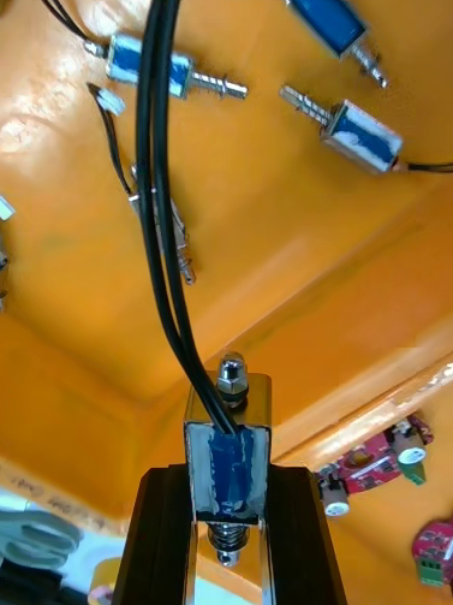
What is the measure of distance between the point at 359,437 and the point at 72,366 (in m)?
0.152

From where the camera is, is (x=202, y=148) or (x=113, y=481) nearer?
(x=202, y=148)

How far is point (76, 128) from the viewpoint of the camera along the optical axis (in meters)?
0.188

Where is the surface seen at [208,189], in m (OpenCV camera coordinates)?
(-0.008, -0.050, 0.204)

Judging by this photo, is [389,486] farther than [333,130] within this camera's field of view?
Yes

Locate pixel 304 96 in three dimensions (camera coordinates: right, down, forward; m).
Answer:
(0.030, -0.079, 0.174)

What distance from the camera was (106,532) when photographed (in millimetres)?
236

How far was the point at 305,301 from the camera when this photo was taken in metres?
0.227

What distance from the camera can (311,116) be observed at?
17.8cm

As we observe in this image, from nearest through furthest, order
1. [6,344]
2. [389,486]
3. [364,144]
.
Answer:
[364,144] < [6,344] < [389,486]

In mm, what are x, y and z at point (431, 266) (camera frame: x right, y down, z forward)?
(80, -14, 181)

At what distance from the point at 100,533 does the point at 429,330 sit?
7.11 inches

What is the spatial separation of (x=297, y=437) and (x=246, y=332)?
0.220ft

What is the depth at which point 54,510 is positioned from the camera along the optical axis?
226 mm

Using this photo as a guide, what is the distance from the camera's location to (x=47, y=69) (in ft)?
0.575

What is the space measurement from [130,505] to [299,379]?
0.107m

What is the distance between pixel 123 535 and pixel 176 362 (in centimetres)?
8.6

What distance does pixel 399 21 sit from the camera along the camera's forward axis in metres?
0.164

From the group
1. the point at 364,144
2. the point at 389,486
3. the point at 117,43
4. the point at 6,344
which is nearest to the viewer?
the point at 117,43

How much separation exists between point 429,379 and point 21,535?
0.313 meters

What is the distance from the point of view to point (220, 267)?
0.227m

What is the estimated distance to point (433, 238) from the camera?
19.0 cm

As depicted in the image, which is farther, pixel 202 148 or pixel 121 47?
pixel 202 148
